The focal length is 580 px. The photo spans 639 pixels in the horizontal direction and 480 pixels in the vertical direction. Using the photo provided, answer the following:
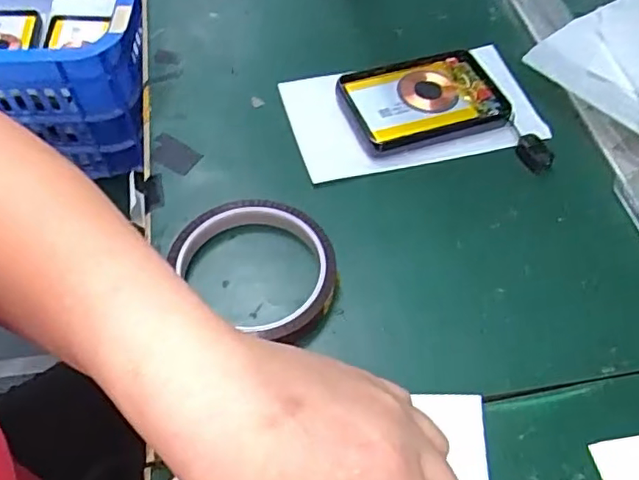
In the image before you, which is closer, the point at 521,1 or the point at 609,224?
the point at 609,224

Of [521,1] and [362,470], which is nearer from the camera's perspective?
[362,470]

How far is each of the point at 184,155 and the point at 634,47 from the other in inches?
12.35

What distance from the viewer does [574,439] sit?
280mm

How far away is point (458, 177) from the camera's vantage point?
378 millimetres

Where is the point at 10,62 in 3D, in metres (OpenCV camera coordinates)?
(-0.275, -0.158, 0.515)

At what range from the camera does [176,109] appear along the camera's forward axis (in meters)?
0.409

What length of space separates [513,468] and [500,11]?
0.364 m

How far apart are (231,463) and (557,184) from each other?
0.281 metres

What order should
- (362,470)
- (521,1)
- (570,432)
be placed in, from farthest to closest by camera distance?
(521,1) > (570,432) > (362,470)

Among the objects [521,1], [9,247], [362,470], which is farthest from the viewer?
[521,1]

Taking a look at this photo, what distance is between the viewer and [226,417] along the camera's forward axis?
19.4 cm

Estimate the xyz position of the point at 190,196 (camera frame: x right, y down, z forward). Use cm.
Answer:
(-8.3, -2.8, 37.0)

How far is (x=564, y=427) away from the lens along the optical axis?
28.4 cm

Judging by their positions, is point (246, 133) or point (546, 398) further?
point (246, 133)

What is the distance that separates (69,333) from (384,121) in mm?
245

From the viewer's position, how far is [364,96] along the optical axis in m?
0.401

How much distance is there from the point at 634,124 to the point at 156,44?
1.138 ft

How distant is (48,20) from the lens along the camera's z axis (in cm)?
63.5

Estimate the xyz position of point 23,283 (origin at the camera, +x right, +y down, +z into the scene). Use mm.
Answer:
(-120, 18, 235)

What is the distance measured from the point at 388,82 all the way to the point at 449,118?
0.052 metres

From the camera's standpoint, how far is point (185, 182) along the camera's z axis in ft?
1.233

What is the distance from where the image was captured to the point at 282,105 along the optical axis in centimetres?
41.6
